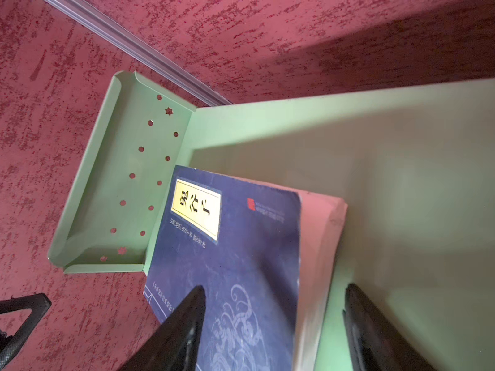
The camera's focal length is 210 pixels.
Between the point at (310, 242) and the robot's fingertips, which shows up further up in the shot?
the point at (310, 242)
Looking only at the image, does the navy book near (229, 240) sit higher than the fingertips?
yes
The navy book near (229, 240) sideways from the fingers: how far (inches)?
left by 0.9 inches
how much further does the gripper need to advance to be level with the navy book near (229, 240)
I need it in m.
0.033 meters
